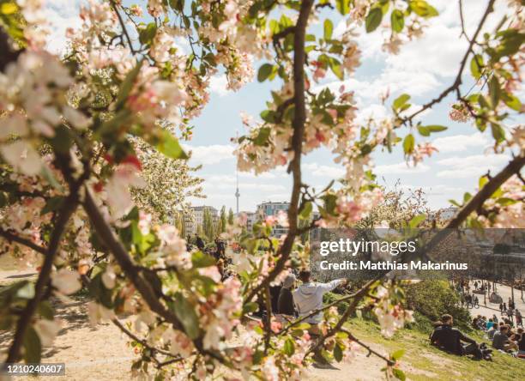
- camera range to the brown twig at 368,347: 126.6 cm
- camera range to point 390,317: 120.6 cm
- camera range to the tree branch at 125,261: 90.8 cm
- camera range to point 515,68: 109.8 cm
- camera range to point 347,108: 108.7 cm
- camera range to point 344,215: 114.3 cm
